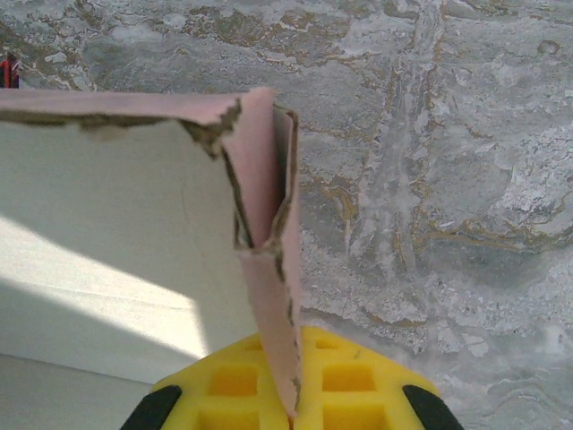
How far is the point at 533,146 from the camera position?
9.05 inches

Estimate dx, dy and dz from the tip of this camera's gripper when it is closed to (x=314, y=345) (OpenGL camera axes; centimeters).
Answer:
(0.5, 0.5, 1.2)

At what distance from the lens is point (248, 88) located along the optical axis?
0.25 meters

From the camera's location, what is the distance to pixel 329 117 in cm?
24.1

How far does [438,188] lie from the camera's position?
0.23 metres

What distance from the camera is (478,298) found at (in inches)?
8.55

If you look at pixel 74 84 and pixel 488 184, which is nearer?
pixel 488 184

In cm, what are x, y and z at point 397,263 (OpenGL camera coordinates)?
(7.0, -3.1, -22.3)

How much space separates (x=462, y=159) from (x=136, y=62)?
241 millimetres

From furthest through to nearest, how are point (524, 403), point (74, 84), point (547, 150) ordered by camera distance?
point (74, 84)
point (547, 150)
point (524, 403)

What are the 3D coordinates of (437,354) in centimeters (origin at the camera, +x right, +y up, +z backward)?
(9.2, -8.5, -21.4)

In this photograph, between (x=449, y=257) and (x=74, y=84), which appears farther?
(x=74, y=84)

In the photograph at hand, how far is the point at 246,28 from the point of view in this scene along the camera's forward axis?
25.5 centimetres

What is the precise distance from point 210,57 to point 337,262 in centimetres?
17.2

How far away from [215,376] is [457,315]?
7.58 inches

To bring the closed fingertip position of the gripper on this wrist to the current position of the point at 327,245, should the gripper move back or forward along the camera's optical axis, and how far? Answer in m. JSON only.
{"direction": "forward", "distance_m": 0.134}

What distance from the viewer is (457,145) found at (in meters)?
0.23

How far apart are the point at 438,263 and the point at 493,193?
0.06 meters

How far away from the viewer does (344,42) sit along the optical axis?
249 mm

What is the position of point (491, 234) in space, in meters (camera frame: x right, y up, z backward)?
(0.131, -0.012, -0.223)

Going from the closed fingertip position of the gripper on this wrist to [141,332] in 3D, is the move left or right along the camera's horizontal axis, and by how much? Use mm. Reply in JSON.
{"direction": "left", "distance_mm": 68}

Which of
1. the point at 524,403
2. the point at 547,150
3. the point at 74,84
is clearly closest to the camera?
the point at 524,403

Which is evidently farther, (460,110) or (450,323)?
(460,110)

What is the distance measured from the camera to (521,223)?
22.3cm

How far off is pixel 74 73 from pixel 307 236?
21.0 centimetres

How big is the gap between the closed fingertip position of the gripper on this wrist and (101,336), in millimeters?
118
